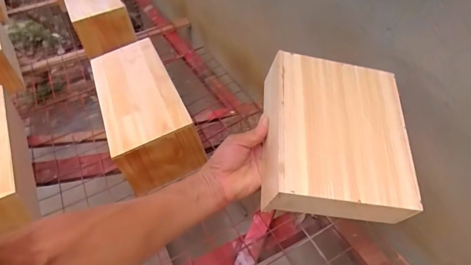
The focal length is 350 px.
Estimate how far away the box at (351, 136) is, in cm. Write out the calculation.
Edge pixels: (341, 62), (342, 218)
Physical span ≈ 21.8 cm
Span in pixels = sqrt((342 - 341)^2 + (218 - 62)^2) = 156 px
Depth = focal length * physical span / span in pixels = 350 * 21.8 / 156 = 48.9 cm
